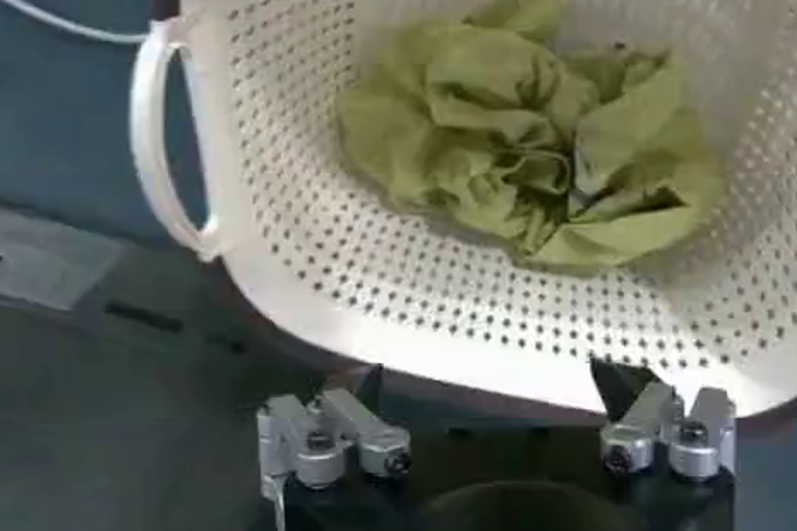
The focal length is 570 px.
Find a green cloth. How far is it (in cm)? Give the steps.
Location: (547, 146)
Edge pixels: (386, 49), (699, 224)
Size in pixels = √((699 − 386)² + (224 − 49)²) = 359 px
True size ≈ 30.4 cm
Depth = focal length × true size / size in pixels = 570 × 30.4 / 359 = 48.3 cm
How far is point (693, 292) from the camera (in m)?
0.471
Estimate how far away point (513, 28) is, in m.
0.453
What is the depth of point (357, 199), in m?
0.516
